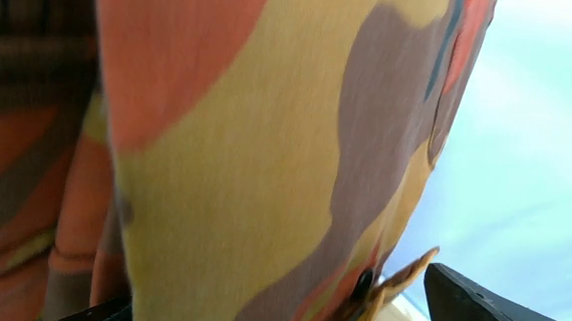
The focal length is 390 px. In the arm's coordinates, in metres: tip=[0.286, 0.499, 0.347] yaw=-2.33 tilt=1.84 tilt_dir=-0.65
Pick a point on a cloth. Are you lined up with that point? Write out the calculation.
Cloth: pixel (264, 191)
Where the gripper would land if lowered vertically: (311, 272)
Offset right in the picture: about -0.030 m
Offset up in the picture: about -0.037 m, after correcting for the viewing angle (in raw pixels, the point is above the landing spot)
Picture right, in the arm's axes = (cos(yaw), sin(yaw)) = (cos(-2.33), sin(-2.33)) = (-0.688, -0.725)
Picture up, in the arm's axes = (-sin(yaw), cos(yaw)) = (0.725, -0.688)
Move = offset right * picture right + offset up * picture up = -0.030 * (-0.688, -0.725) + (-0.037) * (0.725, -0.688) = (-0.006, 0.047) m
Goal = tip + move = (0.286, 0.499) + (-0.006, 0.047) = (0.280, 0.546) m
Length of the move = sqrt((-0.006)^2 + 0.047^2) = 0.047 m
Lined up (within 0.02 m)? 0.047 >= 0.02, so no
